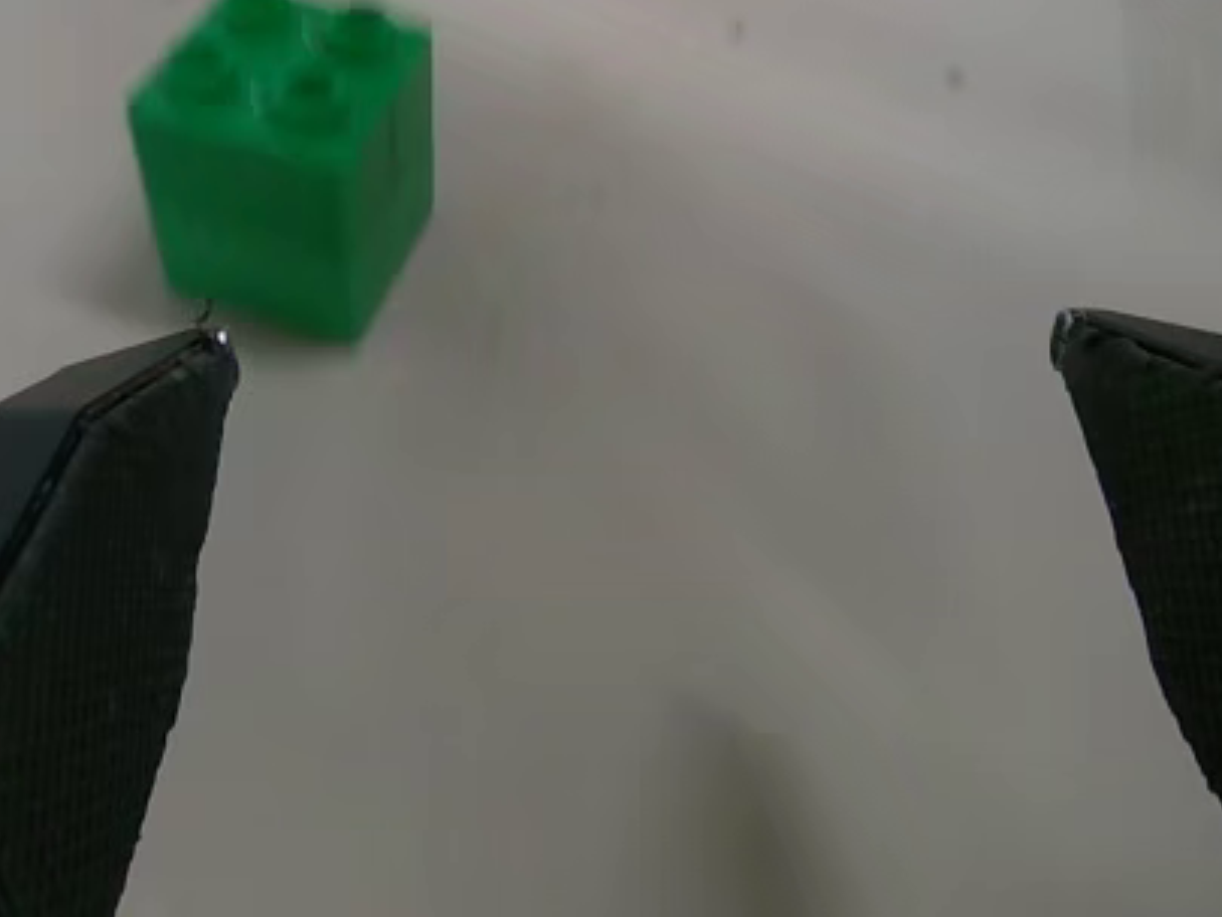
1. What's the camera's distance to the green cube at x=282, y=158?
16cm
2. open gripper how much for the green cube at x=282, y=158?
5cm
